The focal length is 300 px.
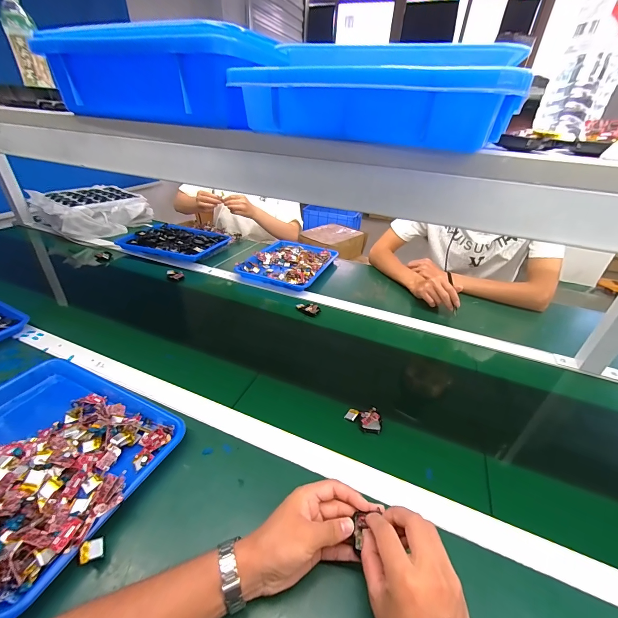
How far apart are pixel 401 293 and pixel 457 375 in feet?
1.77

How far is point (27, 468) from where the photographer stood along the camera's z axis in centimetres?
37.5

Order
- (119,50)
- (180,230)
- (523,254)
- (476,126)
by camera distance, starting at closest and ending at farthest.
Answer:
(476,126) → (119,50) → (523,254) → (180,230)

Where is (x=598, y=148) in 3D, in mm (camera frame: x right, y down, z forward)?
(226, -126, 234)

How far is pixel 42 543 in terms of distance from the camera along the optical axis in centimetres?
32.2

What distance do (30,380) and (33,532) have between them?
0.952 feet

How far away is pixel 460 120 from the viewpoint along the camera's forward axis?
0.631ft

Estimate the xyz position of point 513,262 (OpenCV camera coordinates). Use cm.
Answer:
(60.8, -13.9, 89.3)

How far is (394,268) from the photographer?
3.038ft

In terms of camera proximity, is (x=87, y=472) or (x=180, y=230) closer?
(x=87, y=472)

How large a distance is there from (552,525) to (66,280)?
6.271 ft

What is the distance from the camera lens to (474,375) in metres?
1.16

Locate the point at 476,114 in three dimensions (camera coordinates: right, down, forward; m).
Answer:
(0.105, -0.122, 0.187)

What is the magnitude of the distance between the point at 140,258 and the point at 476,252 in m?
1.07

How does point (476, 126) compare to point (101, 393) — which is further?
point (101, 393)

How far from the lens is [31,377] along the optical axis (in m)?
0.52

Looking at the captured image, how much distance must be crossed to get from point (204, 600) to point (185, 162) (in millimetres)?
425

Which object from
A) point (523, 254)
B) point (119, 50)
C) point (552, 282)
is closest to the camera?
point (119, 50)

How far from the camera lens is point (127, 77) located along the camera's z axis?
0.31 m

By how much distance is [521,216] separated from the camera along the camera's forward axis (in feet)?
0.76

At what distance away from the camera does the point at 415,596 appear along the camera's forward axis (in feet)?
0.78

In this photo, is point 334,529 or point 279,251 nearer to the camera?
point 334,529

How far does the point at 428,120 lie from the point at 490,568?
18.41 inches
